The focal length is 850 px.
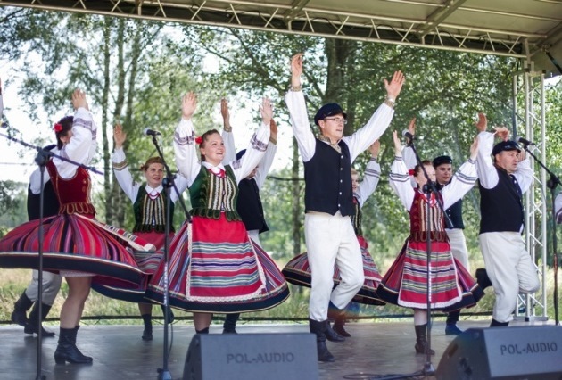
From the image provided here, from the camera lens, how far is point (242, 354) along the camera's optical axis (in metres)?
3.20

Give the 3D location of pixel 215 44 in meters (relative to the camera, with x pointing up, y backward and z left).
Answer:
(1.47, -8.52, 0.66)

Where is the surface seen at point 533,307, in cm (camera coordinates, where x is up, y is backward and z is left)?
(-113, -814, -242)

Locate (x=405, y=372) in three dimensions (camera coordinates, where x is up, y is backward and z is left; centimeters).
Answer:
(-105, -487, -72)

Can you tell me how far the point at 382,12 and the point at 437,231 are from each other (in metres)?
2.39

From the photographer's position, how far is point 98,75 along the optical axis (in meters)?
8.06

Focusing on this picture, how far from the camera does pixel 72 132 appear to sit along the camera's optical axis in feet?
15.1

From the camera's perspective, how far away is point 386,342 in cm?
637

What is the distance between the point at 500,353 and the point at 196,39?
5737 mm

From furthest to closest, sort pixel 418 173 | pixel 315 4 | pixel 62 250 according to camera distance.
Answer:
pixel 315 4 > pixel 418 173 > pixel 62 250

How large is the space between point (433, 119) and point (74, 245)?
531cm

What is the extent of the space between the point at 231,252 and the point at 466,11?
365cm

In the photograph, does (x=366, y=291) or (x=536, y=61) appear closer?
(x=366, y=291)

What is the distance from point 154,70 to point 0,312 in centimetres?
271

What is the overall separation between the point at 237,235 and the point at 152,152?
132 inches

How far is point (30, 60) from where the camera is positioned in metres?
7.73

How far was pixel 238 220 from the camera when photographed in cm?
511

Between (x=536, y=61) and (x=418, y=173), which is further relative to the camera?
(x=536, y=61)

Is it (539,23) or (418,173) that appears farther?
(539,23)

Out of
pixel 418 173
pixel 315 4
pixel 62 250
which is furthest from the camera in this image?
pixel 315 4

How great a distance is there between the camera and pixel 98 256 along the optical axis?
458cm

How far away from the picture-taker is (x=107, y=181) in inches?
314

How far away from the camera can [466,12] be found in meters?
7.43
